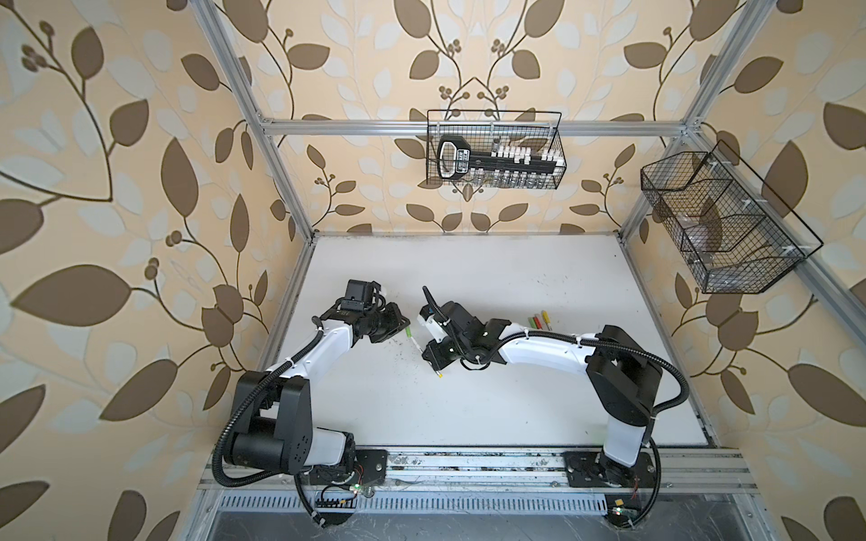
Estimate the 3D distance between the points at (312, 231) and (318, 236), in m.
0.032
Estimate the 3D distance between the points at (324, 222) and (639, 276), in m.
1.161
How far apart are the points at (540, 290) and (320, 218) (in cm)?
84.1
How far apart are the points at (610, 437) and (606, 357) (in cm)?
18.9
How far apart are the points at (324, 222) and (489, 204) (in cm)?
62.2
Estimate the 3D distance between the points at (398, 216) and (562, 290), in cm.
63.3
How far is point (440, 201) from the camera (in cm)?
117.0
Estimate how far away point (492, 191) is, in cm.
114.4
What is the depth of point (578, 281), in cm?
109.9
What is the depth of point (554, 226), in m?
1.248
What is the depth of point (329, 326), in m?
0.606
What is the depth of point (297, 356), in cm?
51.1
